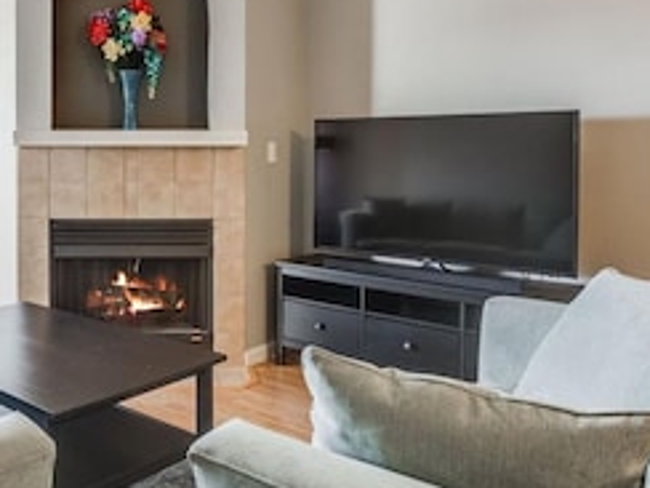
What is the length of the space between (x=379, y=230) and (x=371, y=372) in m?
2.42

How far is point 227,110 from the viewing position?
3593 millimetres

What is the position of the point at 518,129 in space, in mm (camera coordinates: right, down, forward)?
(765, -514, 3288)

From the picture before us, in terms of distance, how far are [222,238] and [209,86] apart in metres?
0.81

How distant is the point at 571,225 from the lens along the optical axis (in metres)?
3.21

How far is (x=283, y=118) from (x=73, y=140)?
122 cm

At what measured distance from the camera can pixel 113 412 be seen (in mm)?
2558

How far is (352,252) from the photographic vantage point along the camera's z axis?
3775 mm

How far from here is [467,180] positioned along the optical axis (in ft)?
11.2

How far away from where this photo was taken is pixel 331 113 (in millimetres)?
4081

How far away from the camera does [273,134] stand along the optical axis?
3.88 metres

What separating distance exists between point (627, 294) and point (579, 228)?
133 centimetres

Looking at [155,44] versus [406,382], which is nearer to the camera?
[406,382]

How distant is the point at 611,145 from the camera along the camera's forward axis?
3.37 m

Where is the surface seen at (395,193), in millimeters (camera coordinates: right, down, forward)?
(295, -265, 3603)

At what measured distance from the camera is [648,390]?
5.80 ft

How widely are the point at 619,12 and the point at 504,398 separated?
2547 millimetres

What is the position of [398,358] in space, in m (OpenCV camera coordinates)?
(0.27, 0.49, 3.50)

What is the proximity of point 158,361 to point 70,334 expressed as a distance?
425 mm

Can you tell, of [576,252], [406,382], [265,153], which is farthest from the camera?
[265,153]

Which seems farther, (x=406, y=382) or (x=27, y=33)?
(x=27, y=33)

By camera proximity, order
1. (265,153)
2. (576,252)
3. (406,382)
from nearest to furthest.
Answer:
(406,382), (576,252), (265,153)
